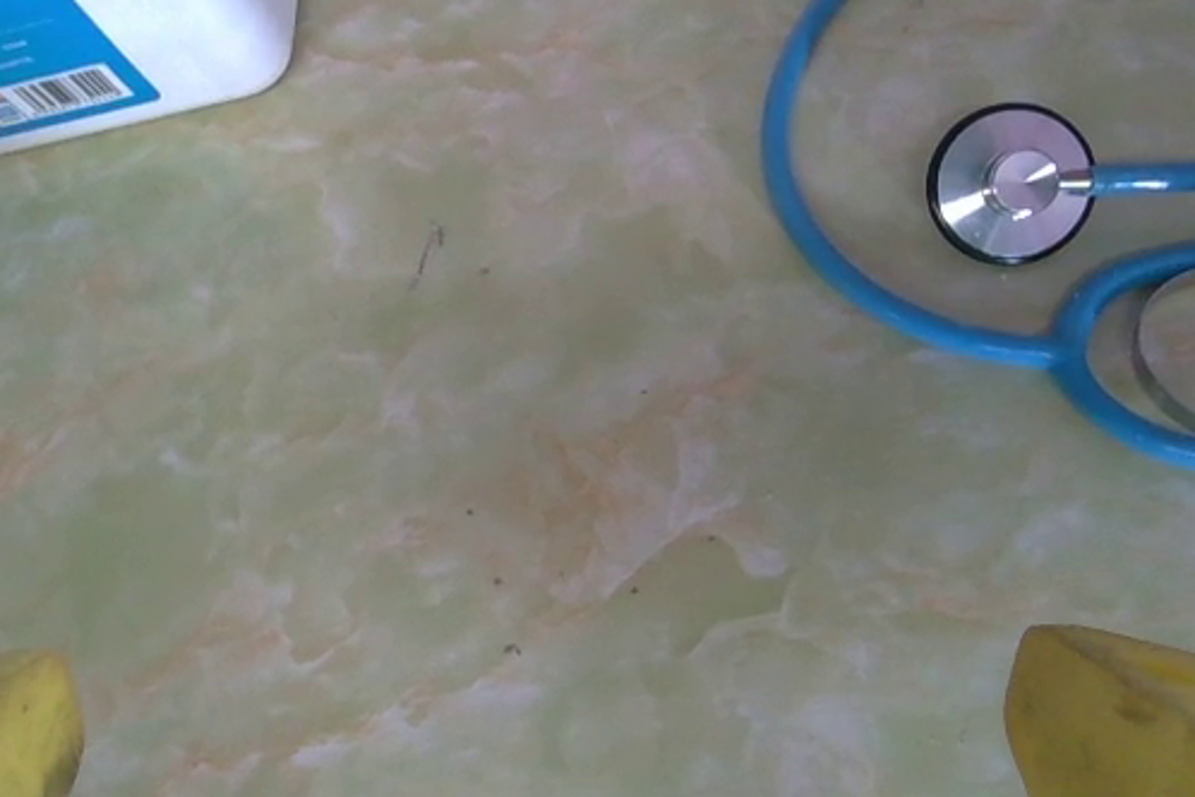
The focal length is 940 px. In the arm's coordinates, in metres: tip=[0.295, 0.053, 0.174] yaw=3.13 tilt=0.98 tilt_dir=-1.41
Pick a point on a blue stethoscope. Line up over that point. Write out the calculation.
Blue stethoscope: pixel (1021, 186)
Going straight down, the gripper lands at: (704, 785)
Offset right in the picture ≈ 0.106 m
Offset up in the picture ≈ 0.144 m
Picture right, in the arm's axes = (cos(yaw), sin(yaw)) = (cos(3.13), sin(3.13)) = (-1.000, 0.012)
Picture up, in the arm's axes = (-sin(yaw), cos(yaw)) = (-0.012, -1.000)
Move = offset right × picture right + offset up × picture up = 0.106 × (-1.000, 0.012) + 0.144 × (-0.012, -1.000) = (-0.108, -0.143) m
Goal = tip + move = (0.295, 0.053) + (-0.108, -0.143) = (0.187, -0.090) m
Distance to move = √((-0.108)² + (-0.143)²) = 0.179 m
Already lined up (within 0.02 m)? 0.179 ≥ 0.02, so no
